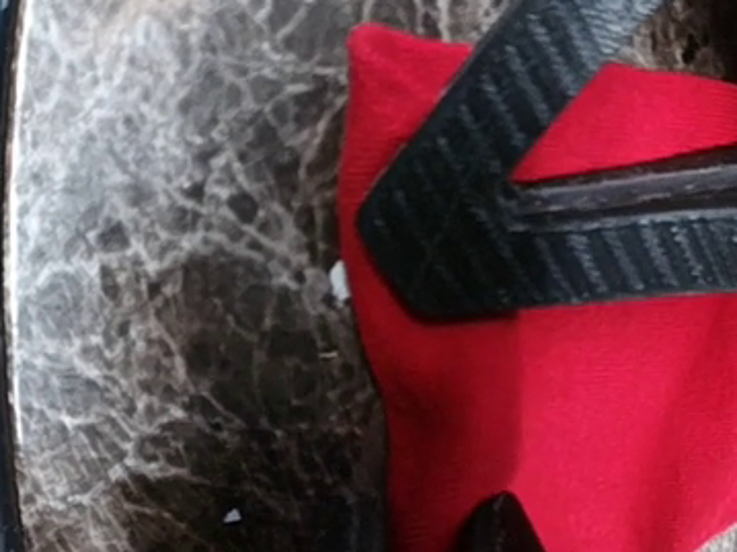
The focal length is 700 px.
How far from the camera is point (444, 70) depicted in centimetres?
8.3

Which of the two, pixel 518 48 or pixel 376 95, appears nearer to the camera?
pixel 518 48

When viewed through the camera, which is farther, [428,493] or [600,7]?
[428,493]

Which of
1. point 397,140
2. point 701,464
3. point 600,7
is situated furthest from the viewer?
point 701,464

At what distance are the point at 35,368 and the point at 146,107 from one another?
1.31 inches

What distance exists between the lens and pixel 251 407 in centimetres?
8.6

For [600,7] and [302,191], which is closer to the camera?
[600,7]

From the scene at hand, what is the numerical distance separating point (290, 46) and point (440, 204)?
2.9 cm

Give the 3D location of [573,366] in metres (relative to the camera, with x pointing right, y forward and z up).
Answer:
(0.028, 0.093, -0.012)

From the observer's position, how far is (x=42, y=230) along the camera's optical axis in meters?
0.08

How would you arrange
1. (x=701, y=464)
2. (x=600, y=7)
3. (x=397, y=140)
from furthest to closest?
(x=701, y=464)
(x=397, y=140)
(x=600, y=7)

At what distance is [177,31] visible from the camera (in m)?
0.08

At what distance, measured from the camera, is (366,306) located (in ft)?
0.28

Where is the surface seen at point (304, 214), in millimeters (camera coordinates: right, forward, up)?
(-8, 86, 8)

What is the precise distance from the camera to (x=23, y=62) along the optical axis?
0.07 m

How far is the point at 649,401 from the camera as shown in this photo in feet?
0.33

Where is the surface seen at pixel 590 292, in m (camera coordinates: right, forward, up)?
(0.023, 0.070, -0.002)

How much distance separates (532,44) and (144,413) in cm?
6.1

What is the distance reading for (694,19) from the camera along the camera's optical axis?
3.99 inches

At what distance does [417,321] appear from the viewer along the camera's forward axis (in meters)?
0.08

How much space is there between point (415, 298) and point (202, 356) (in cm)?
2.7
